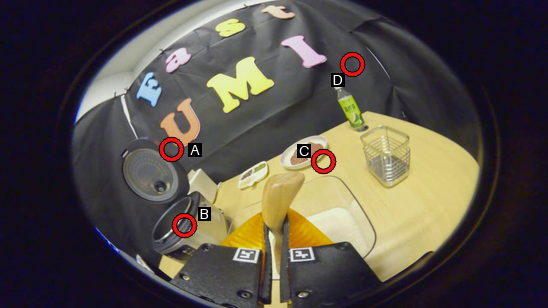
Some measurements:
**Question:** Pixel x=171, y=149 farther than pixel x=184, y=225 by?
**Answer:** 56.3 centimetres

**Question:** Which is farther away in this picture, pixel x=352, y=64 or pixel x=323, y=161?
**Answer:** pixel x=352, y=64

